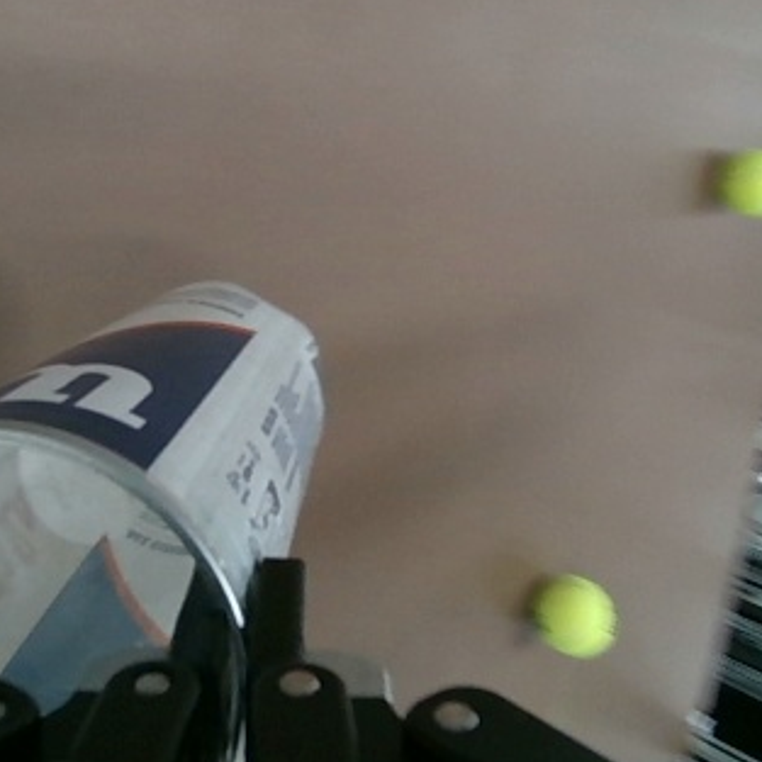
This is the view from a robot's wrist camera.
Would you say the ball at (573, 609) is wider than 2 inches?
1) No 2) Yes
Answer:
2
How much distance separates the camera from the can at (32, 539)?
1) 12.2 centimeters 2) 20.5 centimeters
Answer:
2
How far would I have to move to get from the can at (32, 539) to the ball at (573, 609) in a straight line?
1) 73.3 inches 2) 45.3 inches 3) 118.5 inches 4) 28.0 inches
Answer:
4
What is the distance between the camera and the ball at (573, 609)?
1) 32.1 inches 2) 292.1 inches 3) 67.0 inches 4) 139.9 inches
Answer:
1
